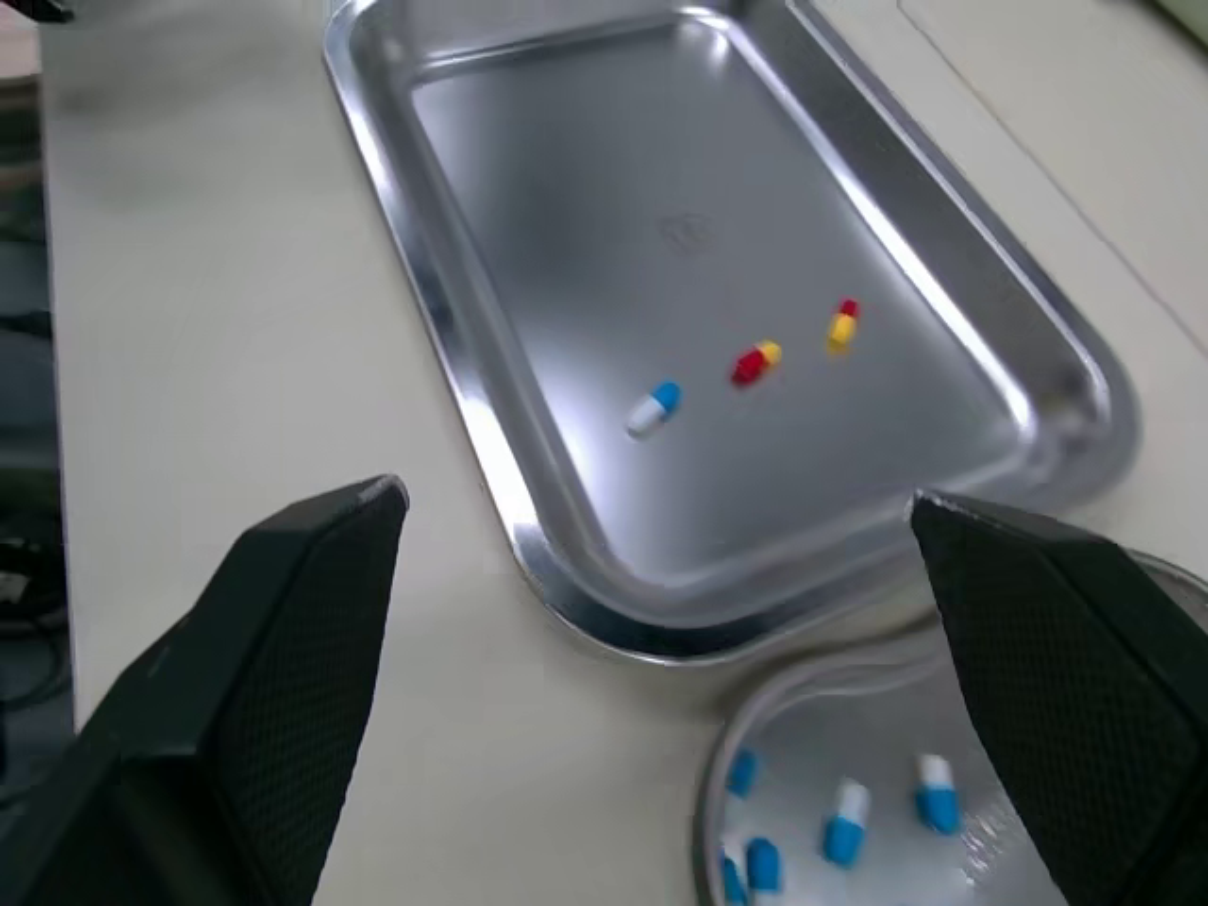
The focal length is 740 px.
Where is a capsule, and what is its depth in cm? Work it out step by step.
Position in the image: (937, 801)
Opposite edges: (938, 755), (938, 831)
Span in the image = 831 − 755 = 76 px
Actual span ≈ 1.9 cm
Depth = focal length × actual span ÷ span in the image = 740 × 1.9 ÷ 76 = 18.5 cm
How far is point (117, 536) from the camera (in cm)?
21.5
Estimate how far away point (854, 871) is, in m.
0.185
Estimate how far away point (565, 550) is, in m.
0.216
